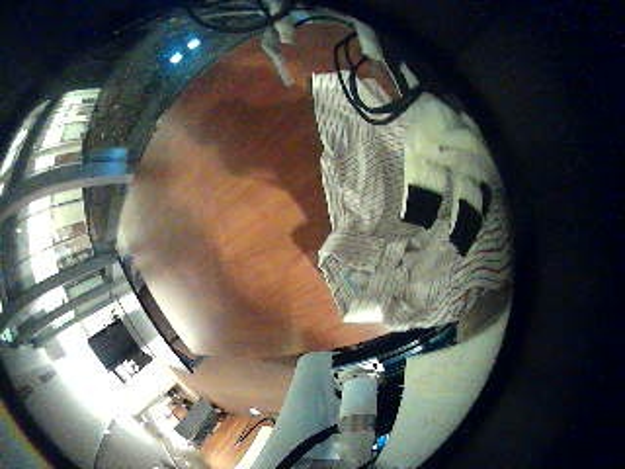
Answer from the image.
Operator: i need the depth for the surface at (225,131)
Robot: 18.1 centimeters, roughly.
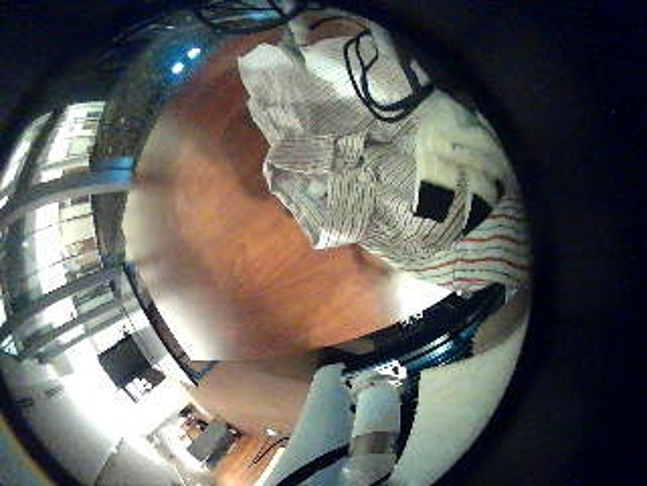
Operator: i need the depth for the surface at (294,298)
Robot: 20.3 centimeters, roughly.
